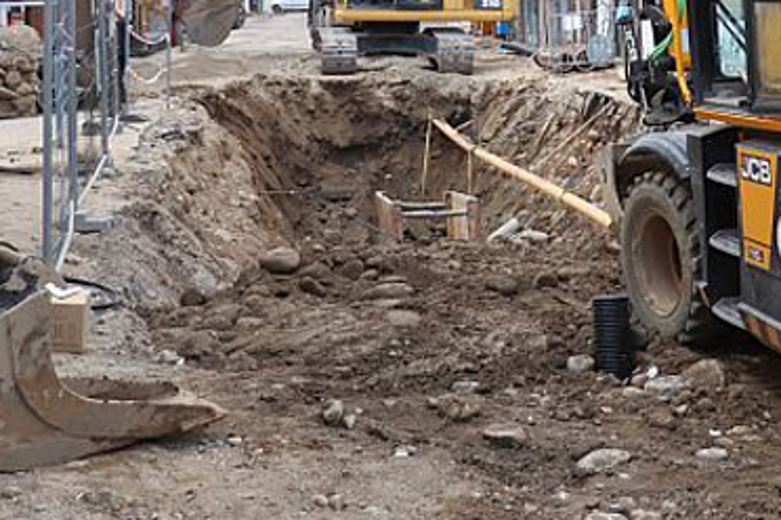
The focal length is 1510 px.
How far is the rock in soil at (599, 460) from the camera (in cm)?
612.9
